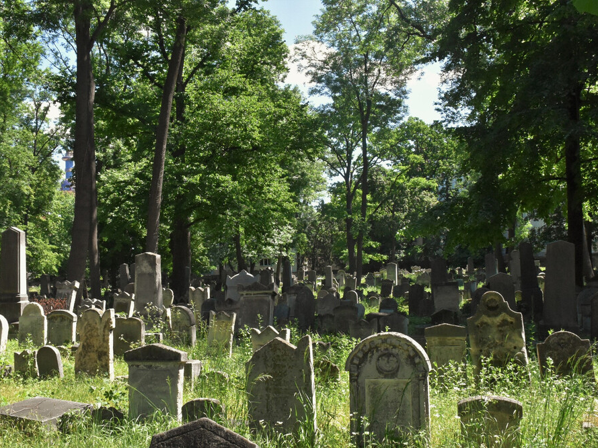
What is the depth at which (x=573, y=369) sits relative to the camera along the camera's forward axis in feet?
22.1

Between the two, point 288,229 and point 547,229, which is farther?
point 288,229

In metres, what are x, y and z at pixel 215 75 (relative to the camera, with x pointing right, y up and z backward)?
(-3.13, 5.57, -23.11)

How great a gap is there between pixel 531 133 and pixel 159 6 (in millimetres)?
10006

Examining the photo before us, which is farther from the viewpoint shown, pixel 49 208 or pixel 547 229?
pixel 49 208

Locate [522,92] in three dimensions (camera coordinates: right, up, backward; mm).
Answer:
(5060, 2989, -14134)

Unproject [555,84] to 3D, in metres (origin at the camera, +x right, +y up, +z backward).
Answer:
(5.55, 3.03, -13.54)

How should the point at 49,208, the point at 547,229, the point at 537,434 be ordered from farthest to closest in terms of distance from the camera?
the point at 49,208 → the point at 547,229 → the point at 537,434

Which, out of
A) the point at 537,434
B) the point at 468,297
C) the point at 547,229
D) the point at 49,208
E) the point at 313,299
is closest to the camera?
the point at 537,434

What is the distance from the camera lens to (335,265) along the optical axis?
5677 cm

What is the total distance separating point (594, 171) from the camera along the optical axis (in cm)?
1629

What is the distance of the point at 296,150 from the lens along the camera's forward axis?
27.4 meters

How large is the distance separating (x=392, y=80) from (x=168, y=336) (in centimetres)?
2353

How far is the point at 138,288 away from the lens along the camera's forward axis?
45.7 ft

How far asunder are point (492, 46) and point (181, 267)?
12881 millimetres

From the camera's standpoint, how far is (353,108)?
108ft

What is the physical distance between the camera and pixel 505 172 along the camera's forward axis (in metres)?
16.2

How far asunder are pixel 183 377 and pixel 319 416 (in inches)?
63.1

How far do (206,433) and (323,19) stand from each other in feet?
95.6

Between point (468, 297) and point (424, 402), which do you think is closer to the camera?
point (424, 402)

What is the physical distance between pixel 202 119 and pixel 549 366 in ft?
56.5

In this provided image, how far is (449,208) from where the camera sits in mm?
16353

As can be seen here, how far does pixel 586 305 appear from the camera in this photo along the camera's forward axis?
13037mm
